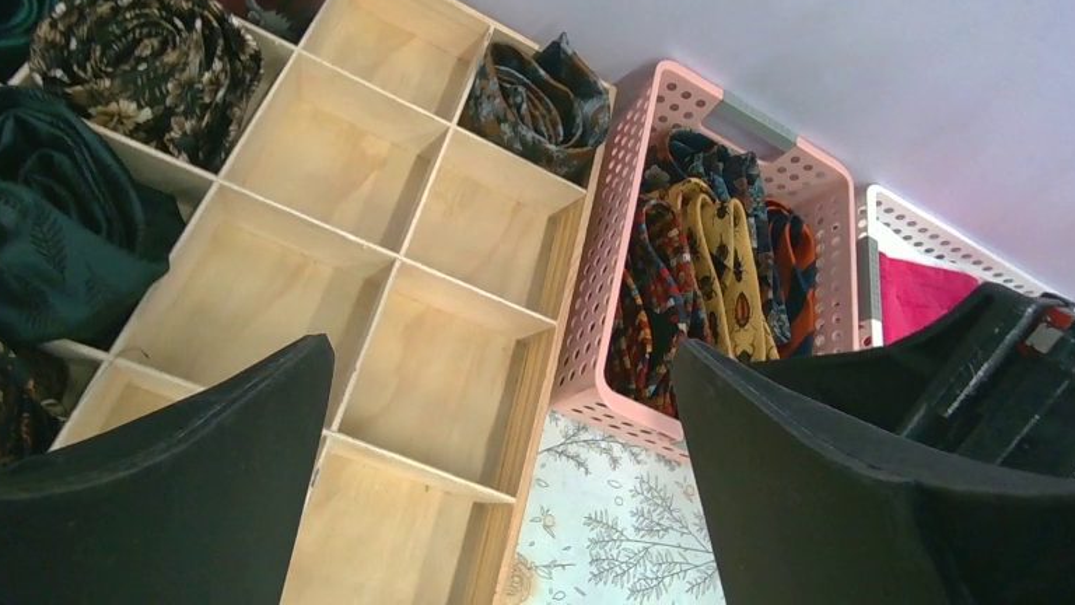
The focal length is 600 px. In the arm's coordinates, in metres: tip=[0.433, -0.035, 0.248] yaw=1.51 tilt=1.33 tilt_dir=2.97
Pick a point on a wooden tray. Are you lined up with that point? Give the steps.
Wooden tray: pixel (356, 261)
Going straight down, the gripper lands at: (345, 467)
Gap right in the picture ≈ -0.010 m
Gap up in the picture ≈ 0.120 m
Picture right, in the arm's axes = (cos(yaw), sin(yaw)) = (cos(1.51), sin(1.51)) = (0.061, 0.998)
Picture up, in the arm's axes = (-sin(yaw), cos(yaw)) = (-0.998, 0.061)
Move = gap right × picture right + gap up × picture up = -0.010 × (0.061, 0.998) + 0.120 × (-0.998, 0.061) = (-0.120, -0.003) m
New position = tip + move = (0.433, -0.035) + (-0.120, -0.003) = (0.313, -0.038) m
Length of the move = √((-0.120)² + (-0.003)²) = 0.120 m
Lined up (within 0.02 m)? 0.120 ≥ 0.02, so no
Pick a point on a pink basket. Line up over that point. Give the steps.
Pink basket: pixel (673, 100)
Going straight down, the gripper lands at: (345, 467)
Gap right in the picture ≈ 0.222 m
Gap up in the picture ≈ 0.295 m
Picture right, in the arm's axes = (cos(yaw), sin(yaw)) = (cos(1.51), sin(1.51)) = (0.061, 0.998)
Picture up, in the arm's axes = (-sin(yaw), cos(yaw)) = (-0.998, 0.061)
Move = gap right × picture right + gap up × picture up = 0.222 × (0.061, 0.998) + 0.295 × (-0.998, 0.061) = (-0.281, 0.240) m
New position = tip + move = (0.433, -0.035) + (-0.281, 0.240) = (0.152, 0.205) m
Length of the move = √((-0.281)² + 0.240²) = 0.370 m
Lined up to begin with (within 0.02 m)? 0.370 ≥ 0.02, so no
